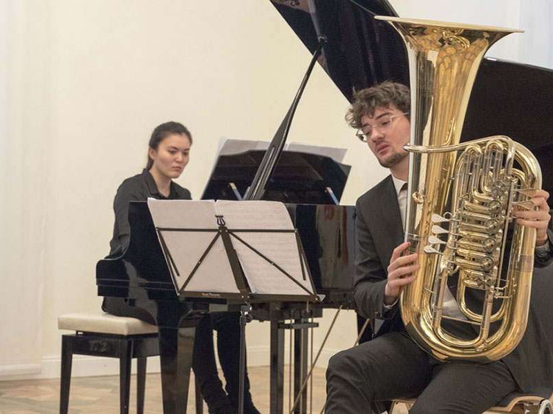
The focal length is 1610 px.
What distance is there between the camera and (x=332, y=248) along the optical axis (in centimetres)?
644

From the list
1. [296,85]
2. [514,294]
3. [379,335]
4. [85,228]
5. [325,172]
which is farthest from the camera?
[296,85]

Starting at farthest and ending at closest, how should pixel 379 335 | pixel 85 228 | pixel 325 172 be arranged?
1. pixel 85 228
2. pixel 325 172
3. pixel 379 335

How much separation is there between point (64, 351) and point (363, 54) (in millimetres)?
1929

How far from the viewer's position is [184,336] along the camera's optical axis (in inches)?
256

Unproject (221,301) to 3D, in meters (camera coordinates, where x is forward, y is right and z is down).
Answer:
(6.21, -0.21, 0.36)

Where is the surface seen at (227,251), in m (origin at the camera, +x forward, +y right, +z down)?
(5.36, -0.16, 0.15)

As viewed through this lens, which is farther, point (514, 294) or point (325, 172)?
point (325, 172)

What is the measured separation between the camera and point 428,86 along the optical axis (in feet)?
13.5

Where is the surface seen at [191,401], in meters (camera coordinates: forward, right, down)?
(9.74, -0.51, 1.18)

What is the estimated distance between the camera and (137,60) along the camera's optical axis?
11.9 meters

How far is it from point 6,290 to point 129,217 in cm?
417

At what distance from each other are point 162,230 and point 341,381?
1.34 metres

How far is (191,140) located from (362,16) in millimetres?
2142

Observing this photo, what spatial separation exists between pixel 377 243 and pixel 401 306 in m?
0.67

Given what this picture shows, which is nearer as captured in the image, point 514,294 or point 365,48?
point 514,294

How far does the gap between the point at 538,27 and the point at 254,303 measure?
4.71 meters

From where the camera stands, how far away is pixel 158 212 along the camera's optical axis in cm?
553

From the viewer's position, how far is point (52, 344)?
11.0m

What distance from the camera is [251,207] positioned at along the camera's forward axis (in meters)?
5.17

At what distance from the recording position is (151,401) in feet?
31.0

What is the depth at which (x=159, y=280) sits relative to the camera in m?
6.60
